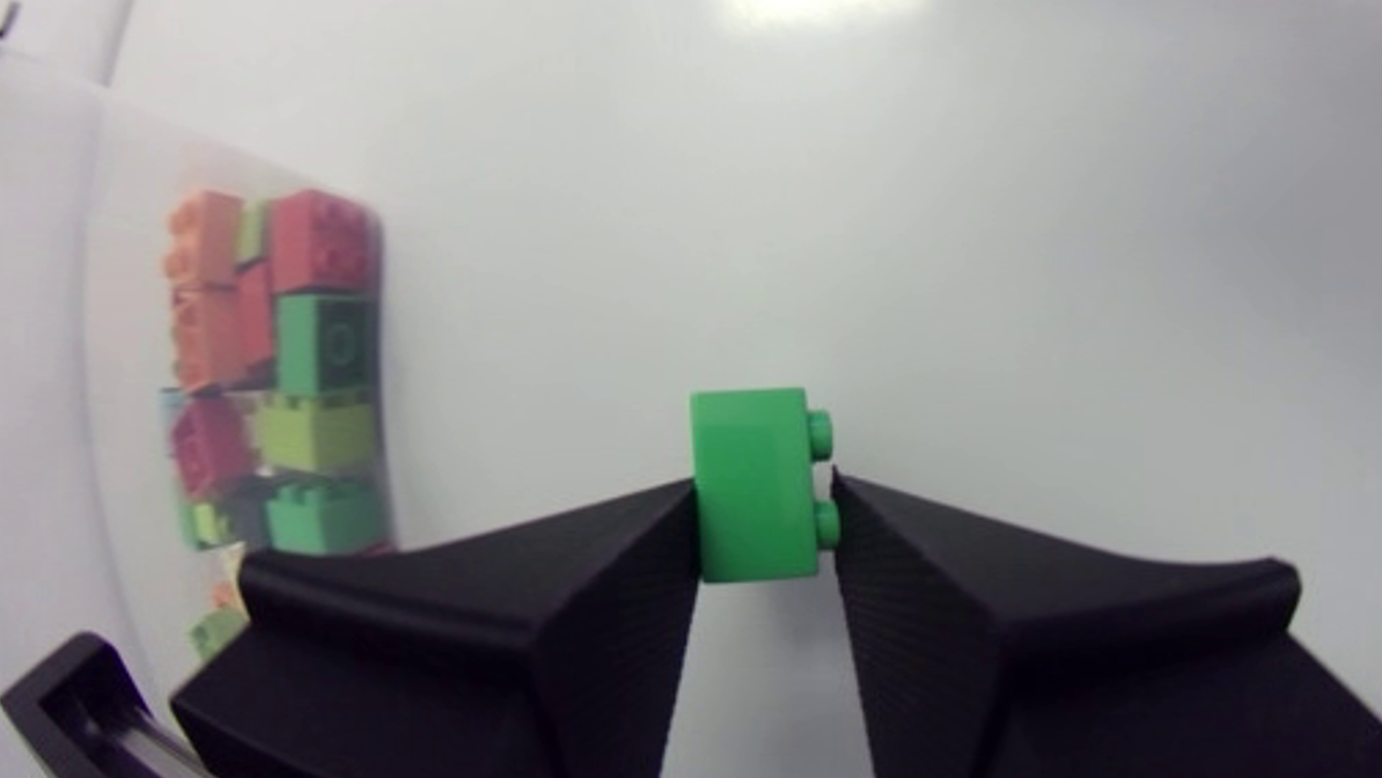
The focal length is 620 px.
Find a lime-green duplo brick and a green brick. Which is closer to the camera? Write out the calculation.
Lime-green duplo brick: at (767, 526), depth ≈ 10.3 cm
Green brick: at (320, 320), depth ≈ 15.5 cm
Depths: 10.3 < 15.5
Closer: lime-green duplo brick
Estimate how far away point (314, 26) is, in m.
0.20
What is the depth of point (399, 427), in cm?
18.4
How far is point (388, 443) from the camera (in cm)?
18.5
